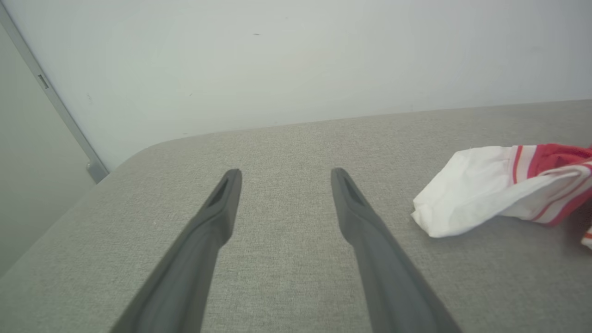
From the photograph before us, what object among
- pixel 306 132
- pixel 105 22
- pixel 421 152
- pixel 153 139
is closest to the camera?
pixel 421 152

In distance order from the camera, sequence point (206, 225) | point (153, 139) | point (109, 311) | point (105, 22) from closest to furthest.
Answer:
point (206, 225)
point (109, 311)
point (105, 22)
point (153, 139)

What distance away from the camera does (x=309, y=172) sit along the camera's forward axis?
0.30 m

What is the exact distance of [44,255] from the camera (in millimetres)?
257

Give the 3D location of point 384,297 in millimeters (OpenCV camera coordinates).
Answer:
(23, 35, 57)

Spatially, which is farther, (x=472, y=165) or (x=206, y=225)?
(x=472, y=165)

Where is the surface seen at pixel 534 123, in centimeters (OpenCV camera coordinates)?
(37.2, -5.6, 33.3)

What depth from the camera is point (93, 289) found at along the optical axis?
0.673 feet

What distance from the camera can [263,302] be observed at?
0.18m

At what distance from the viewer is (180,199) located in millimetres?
294

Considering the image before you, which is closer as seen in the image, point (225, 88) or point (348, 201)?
point (348, 201)

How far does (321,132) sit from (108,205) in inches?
13.64

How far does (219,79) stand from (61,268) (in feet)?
1.60

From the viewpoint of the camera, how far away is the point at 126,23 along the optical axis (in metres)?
0.52

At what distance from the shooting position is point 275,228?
0.760 ft

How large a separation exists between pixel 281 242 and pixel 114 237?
20.1cm

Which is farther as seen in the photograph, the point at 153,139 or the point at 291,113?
the point at 153,139

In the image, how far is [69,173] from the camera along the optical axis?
0.66m

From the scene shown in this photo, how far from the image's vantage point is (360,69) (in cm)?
55.6

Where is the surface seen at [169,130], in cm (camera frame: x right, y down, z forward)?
(-37.9, -8.8, 68.0)

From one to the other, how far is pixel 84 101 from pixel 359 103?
792 mm

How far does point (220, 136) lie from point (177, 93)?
0.876ft

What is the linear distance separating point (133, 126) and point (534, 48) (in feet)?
3.57
